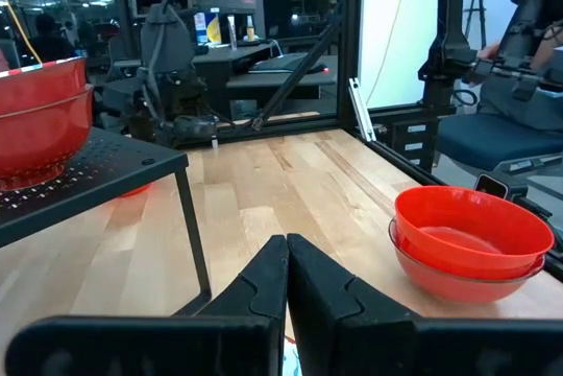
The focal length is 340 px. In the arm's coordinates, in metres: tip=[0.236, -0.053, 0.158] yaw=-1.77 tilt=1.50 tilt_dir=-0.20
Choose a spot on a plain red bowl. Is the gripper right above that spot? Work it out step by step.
Plain red bowl: at (476, 236)
Going straight down, the gripper lands: below the image
Offset right in the image ≈ 0.201 m
Offset up in the image ≈ 0.194 m
Image right, in the arm's axes = (cos(yaw), sin(yaw)) = (cos(-1.77), sin(-1.77)) = (-0.198, -0.980)
Image up, in the arm's axes = (-sin(yaw), cos(yaw)) = (0.980, -0.198)
Move = offset right × image right + offset up × image up = 0.201 × (-0.198, -0.980) + 0.194 × (0.980, -0.198) = (0.150, -0.235) m
Goal = tip + move = (0.236, -0.053) + (0.150, -0.235) = (0.386, -0.288) m
Length of the move = √(0.150² + (-0.235)²) = 0.279 m
Lined up (within 0.02 m)? 0.279 ≥ 0.02, so no
